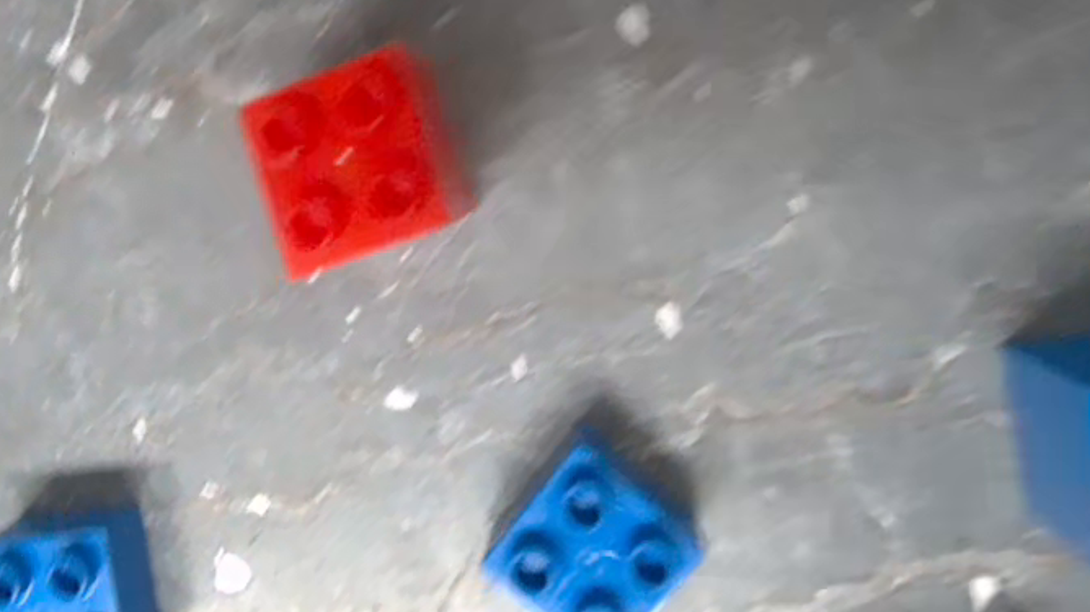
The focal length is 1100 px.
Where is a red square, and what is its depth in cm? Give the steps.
Pixel: (358, 164)
Endpoints: (265, 193), (442, 127)
Size in the image = sqrt((442 - 265)^2 + (193 - 127)^2) = 189 px
True size: about 3.4 cm
Depth = focal length * true size / size in the image = 1100 * 3.4 / 189 = 19.8 cm
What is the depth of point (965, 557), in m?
0.22
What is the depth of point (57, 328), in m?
0.25
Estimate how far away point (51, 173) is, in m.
0.25
